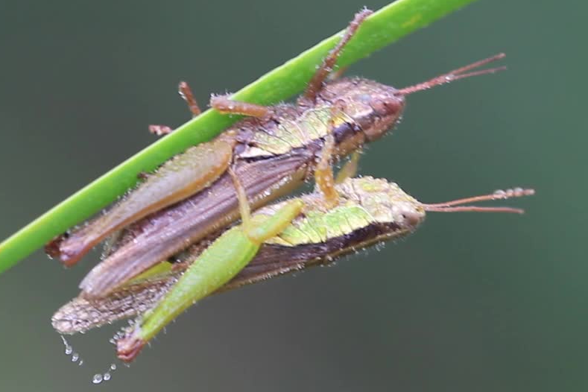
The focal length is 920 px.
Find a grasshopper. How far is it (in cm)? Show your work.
Location: (267, 250)
Edge pixels: (60, 330), (522, 188)
Apparent size = √((522 − 60)² + (330 − 188)²) = 483 px
Real size ≈ 2.8 cm
Depth = focal length × real size / apparent size = 920 × 2.8 / 483 = 5.3 cm
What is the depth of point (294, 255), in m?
0.054
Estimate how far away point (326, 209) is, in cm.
5.4
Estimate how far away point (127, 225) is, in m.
0.052
